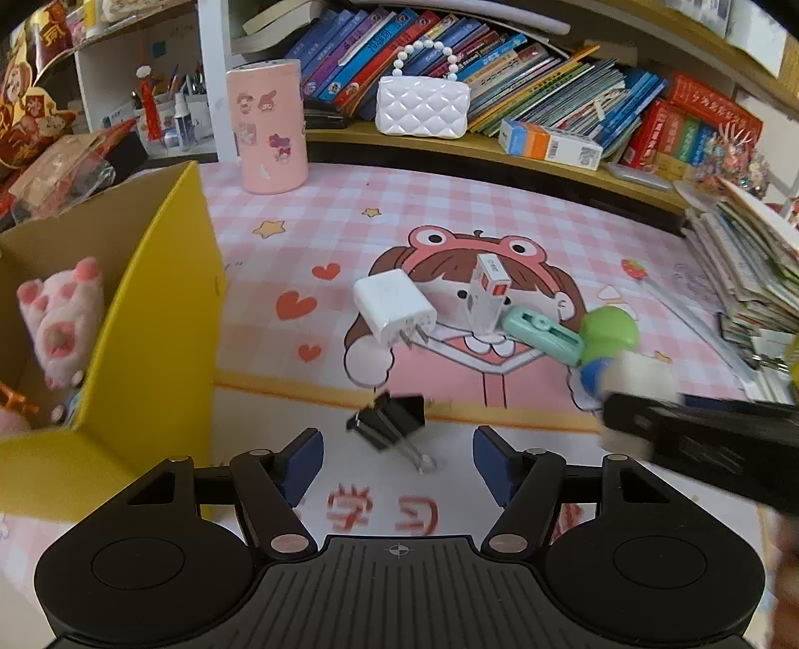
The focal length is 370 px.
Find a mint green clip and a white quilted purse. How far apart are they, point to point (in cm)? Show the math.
Mint green clip: pixel (544, 336), depth ≈ 26.6 cm
White quilted purse: pixel (422, 102), depth ≈ 41.9 cm
Difference across the image ≈ 32.5 cm
Depth difference = 41.9 - 26.6 = 15.3 cm
Distance = √(difference across the image² + depth difference²) = √(32.5² + 15.3²) = 35.9 cm
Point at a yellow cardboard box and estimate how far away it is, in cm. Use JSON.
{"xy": [149, 319], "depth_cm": 14.7}
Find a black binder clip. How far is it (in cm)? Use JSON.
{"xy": [388, 422], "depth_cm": 19.6}
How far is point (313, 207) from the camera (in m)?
0.394
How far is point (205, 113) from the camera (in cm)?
54.8
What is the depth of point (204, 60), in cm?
36.0
